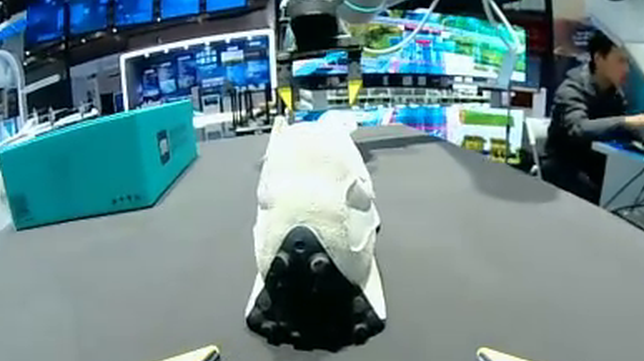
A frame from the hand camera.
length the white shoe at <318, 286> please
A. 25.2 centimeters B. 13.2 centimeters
B
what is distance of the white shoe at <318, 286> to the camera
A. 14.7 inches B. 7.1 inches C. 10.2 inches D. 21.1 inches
B
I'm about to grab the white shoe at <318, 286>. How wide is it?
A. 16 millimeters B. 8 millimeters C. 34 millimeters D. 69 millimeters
D
